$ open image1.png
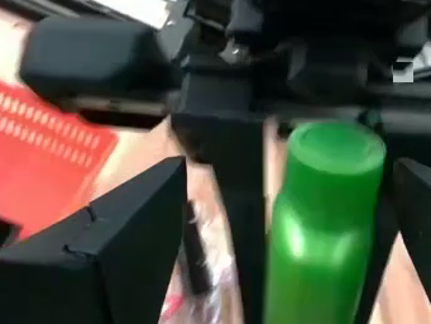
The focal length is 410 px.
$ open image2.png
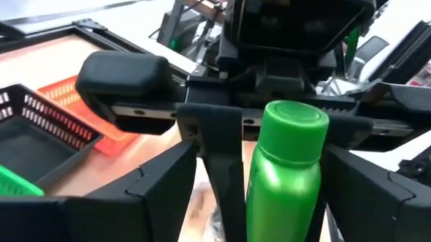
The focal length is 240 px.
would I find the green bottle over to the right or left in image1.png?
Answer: Right.
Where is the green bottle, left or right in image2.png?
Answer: Right.
